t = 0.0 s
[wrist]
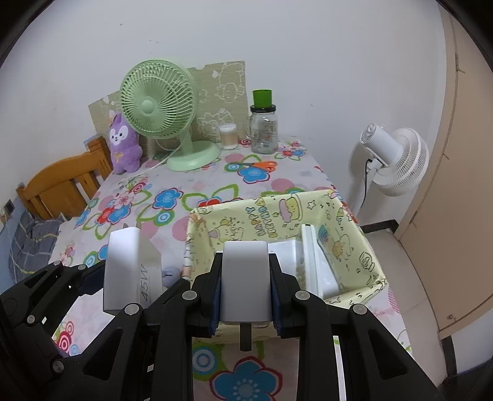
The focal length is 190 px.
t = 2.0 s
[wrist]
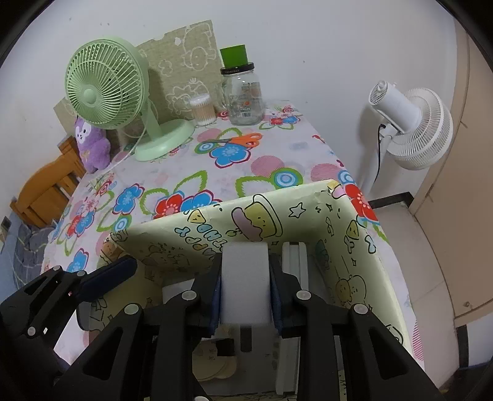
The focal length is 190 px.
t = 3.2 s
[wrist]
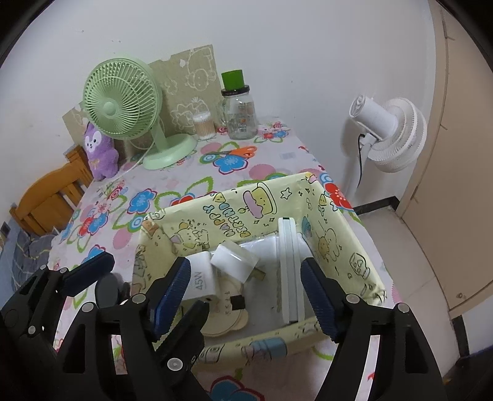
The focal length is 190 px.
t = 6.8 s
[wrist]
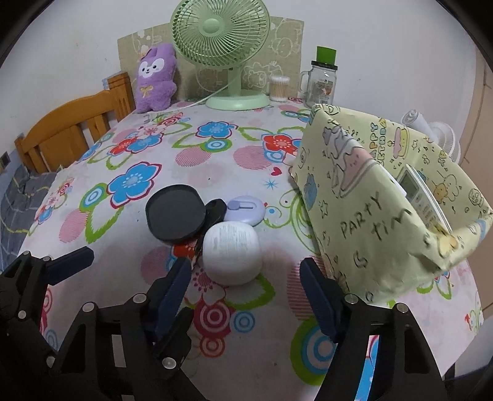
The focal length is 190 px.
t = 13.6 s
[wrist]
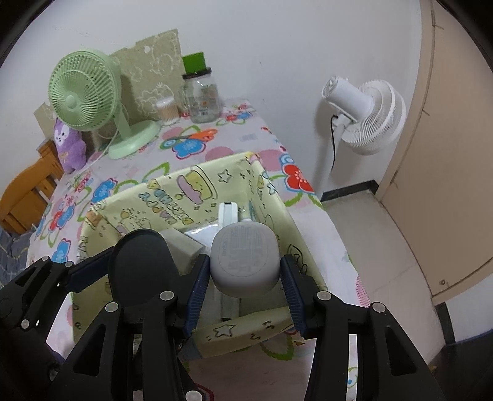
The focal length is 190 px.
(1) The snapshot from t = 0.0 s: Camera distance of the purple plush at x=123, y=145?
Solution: roughly 50.0 centimeters
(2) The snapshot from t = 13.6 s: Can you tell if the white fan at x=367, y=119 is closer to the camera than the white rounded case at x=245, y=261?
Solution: no
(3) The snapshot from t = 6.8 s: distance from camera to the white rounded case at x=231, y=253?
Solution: roughly 13.2 centimeters
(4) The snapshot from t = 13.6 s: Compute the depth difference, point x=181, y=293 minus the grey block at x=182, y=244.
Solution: roughly -10.9 centimeters
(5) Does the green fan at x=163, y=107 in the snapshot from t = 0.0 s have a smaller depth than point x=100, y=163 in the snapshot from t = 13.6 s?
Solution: yes
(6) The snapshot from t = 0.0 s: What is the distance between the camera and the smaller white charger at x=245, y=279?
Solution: roughly 9.2 centimeters
